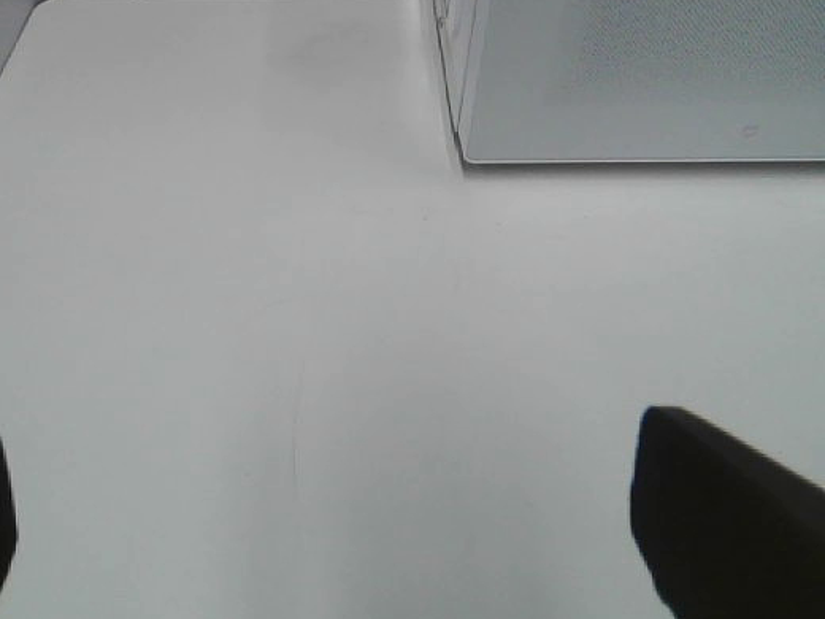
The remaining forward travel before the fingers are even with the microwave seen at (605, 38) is 0.366 m.
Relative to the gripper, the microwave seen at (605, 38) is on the right.
